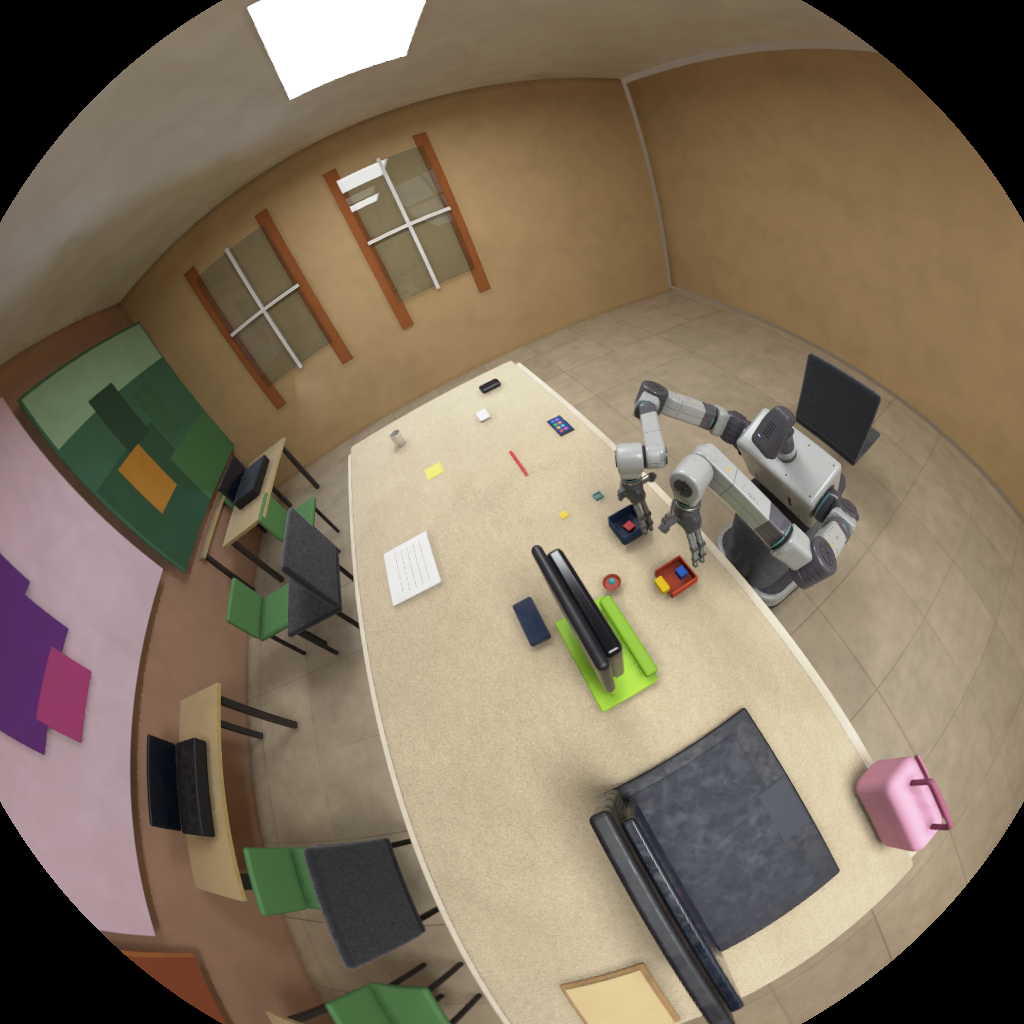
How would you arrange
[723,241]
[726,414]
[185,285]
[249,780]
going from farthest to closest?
[723,241]
[185,285]
[249,780]
[726,414]

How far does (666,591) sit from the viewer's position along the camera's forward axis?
3.224 ft

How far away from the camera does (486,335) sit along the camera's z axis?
3.786m

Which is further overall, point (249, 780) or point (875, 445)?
point (875, 445)

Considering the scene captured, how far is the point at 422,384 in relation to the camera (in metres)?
3.906

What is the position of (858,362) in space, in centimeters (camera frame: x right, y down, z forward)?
(351.5, -151.7, 212.7)

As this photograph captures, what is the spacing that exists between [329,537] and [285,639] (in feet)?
3.290

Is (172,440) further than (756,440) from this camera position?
Yes

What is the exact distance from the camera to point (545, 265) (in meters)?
3.407

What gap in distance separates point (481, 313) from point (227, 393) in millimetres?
3060

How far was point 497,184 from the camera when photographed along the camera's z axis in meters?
2.581

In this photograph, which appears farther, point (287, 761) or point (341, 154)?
point (341, 154)

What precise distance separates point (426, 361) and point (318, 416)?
142.3 centimetres

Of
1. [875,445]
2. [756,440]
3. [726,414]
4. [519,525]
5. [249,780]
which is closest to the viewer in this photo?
[756,440]

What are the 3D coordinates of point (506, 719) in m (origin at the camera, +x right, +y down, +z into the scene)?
(-0.016, 0.604, 0.912)

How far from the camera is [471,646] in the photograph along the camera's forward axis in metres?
1.095

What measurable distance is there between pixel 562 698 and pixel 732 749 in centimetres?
50.4

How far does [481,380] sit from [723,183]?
380.2 cm

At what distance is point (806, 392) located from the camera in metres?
1.403

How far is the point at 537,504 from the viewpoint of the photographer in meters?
1.385

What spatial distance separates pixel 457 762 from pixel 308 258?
4.051 m

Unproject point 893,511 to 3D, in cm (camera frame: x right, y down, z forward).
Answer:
(254.5, -0.3, 137.5)

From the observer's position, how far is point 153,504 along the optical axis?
1.795m
